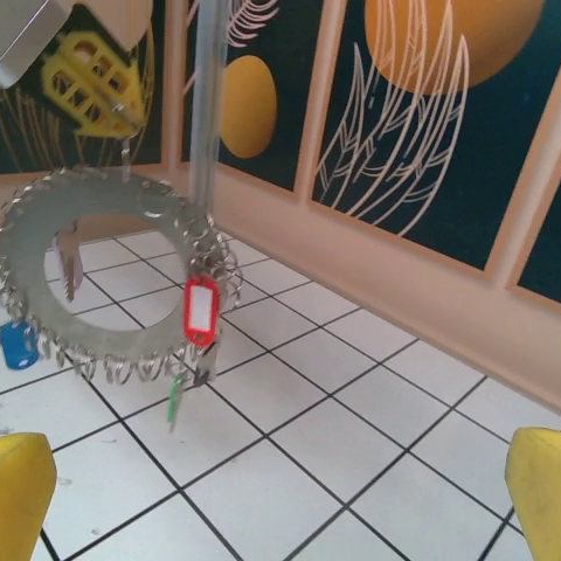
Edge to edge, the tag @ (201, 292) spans 2.1cm.
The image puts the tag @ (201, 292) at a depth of 28.3cm.
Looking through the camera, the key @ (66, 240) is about 28.6cm away.
